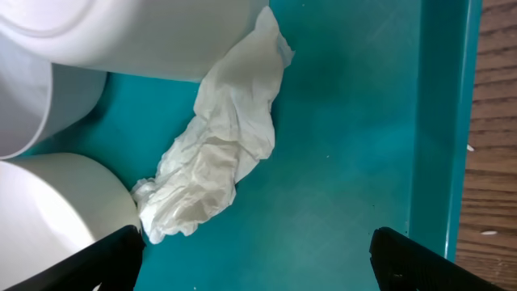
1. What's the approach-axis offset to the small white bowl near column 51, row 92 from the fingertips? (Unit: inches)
approx. 1.6 in
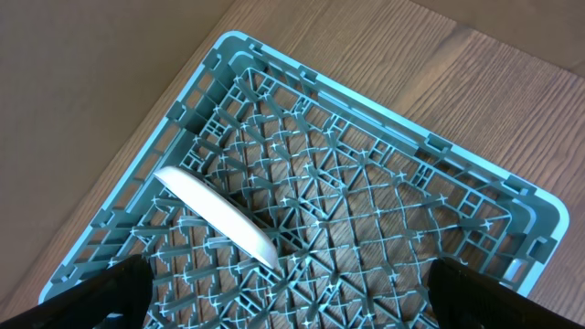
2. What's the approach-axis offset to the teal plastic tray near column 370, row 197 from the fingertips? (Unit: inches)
approx. 12.0 in
